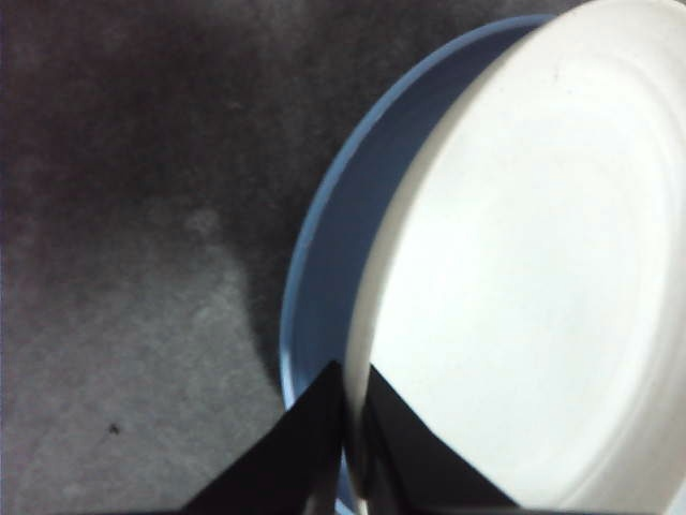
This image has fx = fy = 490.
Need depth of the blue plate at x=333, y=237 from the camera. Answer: 14.9 cm.
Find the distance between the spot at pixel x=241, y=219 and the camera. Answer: 15.5 cm.
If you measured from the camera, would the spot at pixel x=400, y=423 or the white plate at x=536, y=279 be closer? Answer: The spot at pixel x=400, y=423.
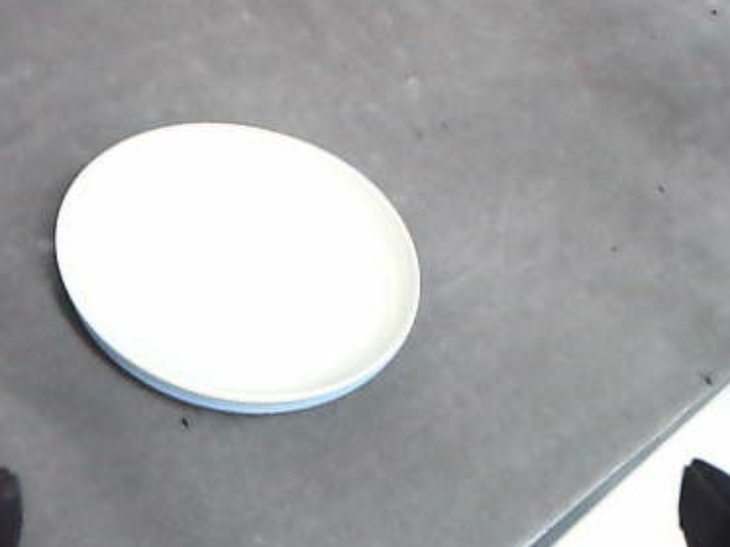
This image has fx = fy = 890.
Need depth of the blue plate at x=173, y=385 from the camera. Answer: 45.8 cm.
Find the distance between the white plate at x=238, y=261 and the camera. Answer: 52.0 cm.
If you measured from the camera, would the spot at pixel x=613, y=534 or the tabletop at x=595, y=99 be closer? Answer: The spot at pixel x=613, y=534.
